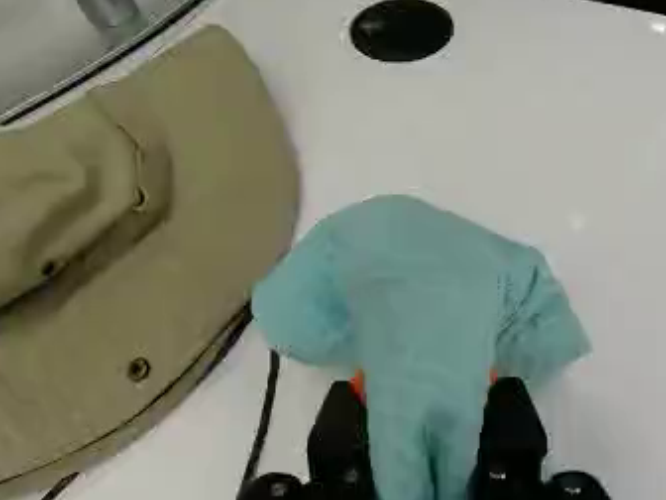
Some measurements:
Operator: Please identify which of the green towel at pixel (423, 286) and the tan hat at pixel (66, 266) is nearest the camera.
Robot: The green towel
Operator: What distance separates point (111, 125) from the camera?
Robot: Around 297mm
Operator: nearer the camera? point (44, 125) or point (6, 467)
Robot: Point (6, 467)
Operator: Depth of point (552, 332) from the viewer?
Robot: Around 174mm
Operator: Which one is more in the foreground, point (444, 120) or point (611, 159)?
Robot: Point (611, 159)
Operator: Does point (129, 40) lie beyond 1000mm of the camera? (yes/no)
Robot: No
